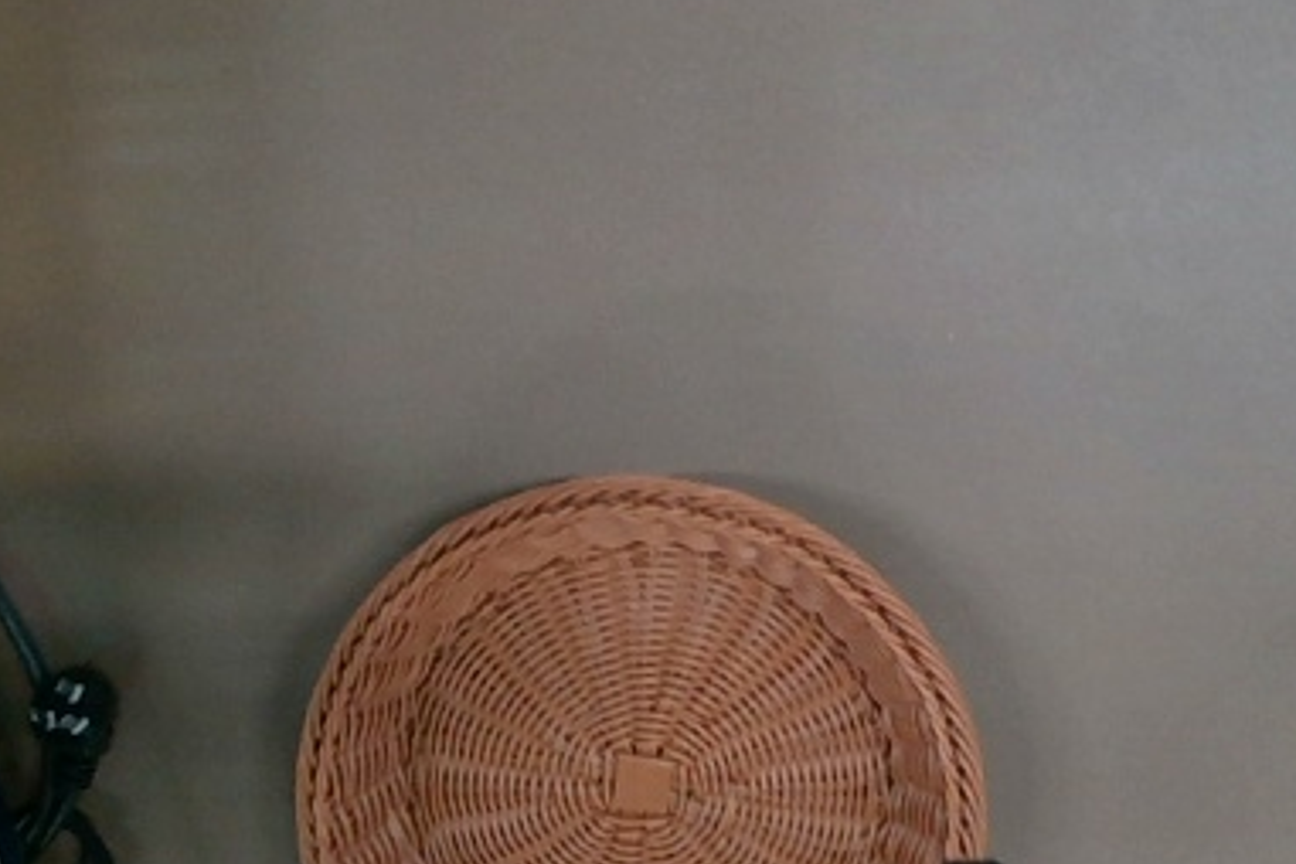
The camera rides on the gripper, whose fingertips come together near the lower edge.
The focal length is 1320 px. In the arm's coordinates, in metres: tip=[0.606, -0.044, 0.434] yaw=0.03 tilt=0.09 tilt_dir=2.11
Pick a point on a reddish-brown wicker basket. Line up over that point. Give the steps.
Reddish-brown wicker basket: pixel (641, 780)
Going straight down, the gripper lands at: (746, 464)
Error right in the picture ~ -0.049 m
Error up in the picture ~ -0.143 m
Picture right, in the arm's axes = (cos(yaw), sin(yaw)) = (cos(0.03), sin(0.03)) = (1.000, 0.030)
Picture up, in the arm's axes = (-sin(yaw), cos(yaw)) = (-0.030, 1.000)
Move = error right * picture right + error up * picture up = -0.049 * (1.000, 0.030) + (-0.143) * (-0.030, 1.000) = (-0.045, -0.144) m
New position = tip + move = (0.606, -0.044) + (-0.045, -0.144) = (0.561, -0.188) m
Length of the move = sqrt((-0.045)**2 + (-0.144)**2) = 0.151 m
Already lined up (within 0.02 m)? 0.151 >= 0.02, so no
